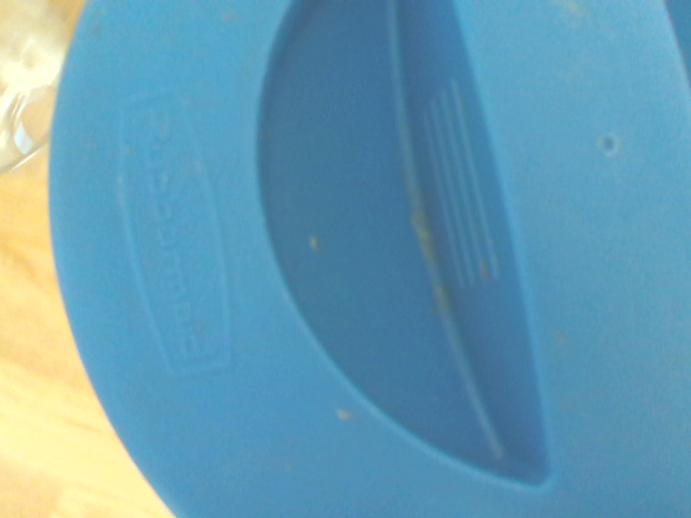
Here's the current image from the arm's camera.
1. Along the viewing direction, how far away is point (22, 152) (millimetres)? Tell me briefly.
From the viewpoint of this photo, point (22, 152) is 416 millimetres away.
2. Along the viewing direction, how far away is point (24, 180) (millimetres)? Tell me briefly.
From the viewpoint of this photo, point (24, 180) is 418 millimetres away.
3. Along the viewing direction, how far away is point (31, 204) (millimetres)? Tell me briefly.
From the viewpoint of this photo, point (31, 204) is 419 millimetres away.
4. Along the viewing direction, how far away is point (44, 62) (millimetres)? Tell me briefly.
From the viewpoint of this photo, point (44, 62) is 413 millimetres away.
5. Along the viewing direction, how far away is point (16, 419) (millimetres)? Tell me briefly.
From the viewpoint of this photo, point (16, 419) is 422 millimetres away.
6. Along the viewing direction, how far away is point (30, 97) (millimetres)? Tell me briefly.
From the viewpoint of this photo, point (30, 97) is 414 millimetres away.
